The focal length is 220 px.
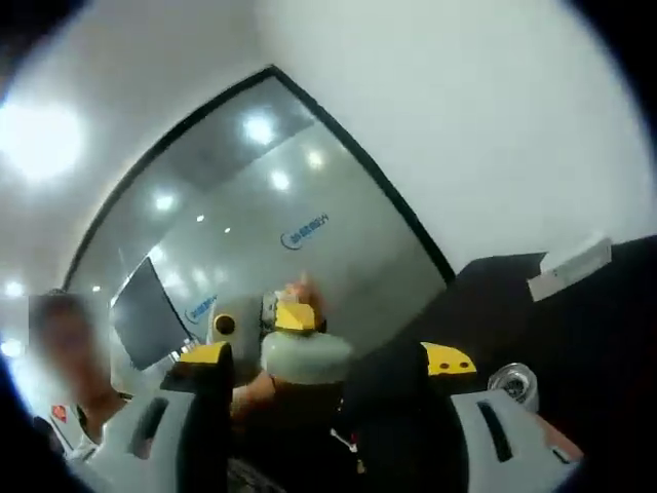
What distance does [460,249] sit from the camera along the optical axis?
80.4cm

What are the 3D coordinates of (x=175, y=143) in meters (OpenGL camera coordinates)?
(-0.941, 0.636, -0.994)

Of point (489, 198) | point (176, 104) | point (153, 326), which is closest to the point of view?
point (489, 198)

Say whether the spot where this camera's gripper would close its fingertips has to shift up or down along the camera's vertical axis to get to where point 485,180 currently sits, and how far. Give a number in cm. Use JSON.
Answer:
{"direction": "up", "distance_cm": 24.4}

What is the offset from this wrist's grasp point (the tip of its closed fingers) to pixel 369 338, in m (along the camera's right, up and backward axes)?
(0.194, -0.394, -0.841)

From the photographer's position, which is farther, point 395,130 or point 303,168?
point 303,168

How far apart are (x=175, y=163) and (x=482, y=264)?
1.610 metres

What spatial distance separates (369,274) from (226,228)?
0.712 m

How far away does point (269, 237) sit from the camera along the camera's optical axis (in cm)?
96.9

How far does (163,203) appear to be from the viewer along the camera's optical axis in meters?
0.962

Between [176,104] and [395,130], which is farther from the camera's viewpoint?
[176,104]

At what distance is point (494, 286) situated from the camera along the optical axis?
1.623ft

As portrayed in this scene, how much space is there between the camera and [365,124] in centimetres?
82.4

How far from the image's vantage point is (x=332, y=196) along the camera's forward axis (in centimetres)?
99.5

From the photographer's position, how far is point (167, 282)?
0.920 m

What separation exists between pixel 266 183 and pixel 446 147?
31.24 inches

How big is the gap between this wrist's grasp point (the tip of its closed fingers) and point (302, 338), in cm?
2.7

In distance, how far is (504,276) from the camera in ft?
1.588

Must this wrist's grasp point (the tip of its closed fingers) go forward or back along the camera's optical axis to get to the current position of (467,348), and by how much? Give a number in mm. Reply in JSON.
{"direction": "forward", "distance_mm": 255}

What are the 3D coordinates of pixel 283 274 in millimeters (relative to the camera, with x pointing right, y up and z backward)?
(-193, -132, -963)

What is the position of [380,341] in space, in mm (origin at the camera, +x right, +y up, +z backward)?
(265, -472, -972)

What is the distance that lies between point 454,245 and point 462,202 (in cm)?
26.5

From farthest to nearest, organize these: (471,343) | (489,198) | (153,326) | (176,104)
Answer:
1. (176,104)
2. (153,326)
3. (489,198)
4. (471,343)

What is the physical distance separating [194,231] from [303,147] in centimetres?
70.0

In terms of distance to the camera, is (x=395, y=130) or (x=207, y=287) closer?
(x=395, y=130)

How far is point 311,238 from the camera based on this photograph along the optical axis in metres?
0.977

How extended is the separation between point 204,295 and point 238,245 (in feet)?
1.016
